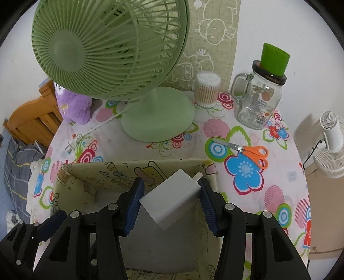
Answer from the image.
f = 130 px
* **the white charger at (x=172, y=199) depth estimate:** 9.4 cm
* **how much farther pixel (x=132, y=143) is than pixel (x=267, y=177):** 6.8 cm
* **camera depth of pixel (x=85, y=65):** 8.9 cm
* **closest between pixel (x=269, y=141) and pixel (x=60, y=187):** Pixel (x=60, y=187)
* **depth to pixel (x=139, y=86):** 14.2 cm
